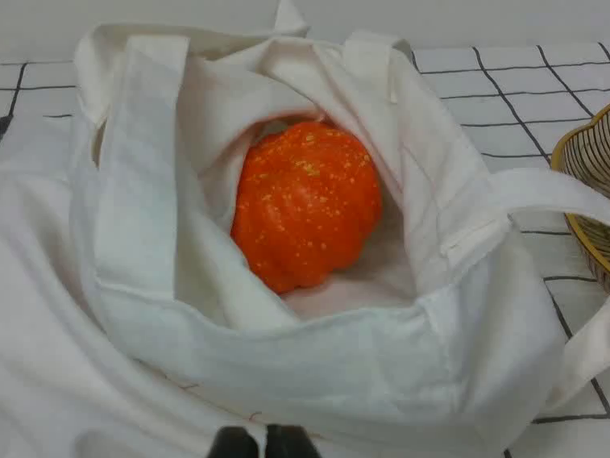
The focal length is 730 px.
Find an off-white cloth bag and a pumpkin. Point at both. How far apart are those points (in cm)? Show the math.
Off-white cloth bag: pixel (412, 357), depth: about 21.0 cm
Pumpkin: pixel (309, 198), depth: about 30.5 cm
Difference in the image plane: about 6.3 cm
Depth difference = 30.5 - 21.0 = 9.5 cm
Distance = sqrt(difference in the image plane^2 + depth difference^2) = sqrt(6.3^2 + 9.5^2) = 11.4 cm
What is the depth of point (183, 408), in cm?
24.4
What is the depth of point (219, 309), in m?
0.230
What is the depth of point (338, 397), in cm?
22.4
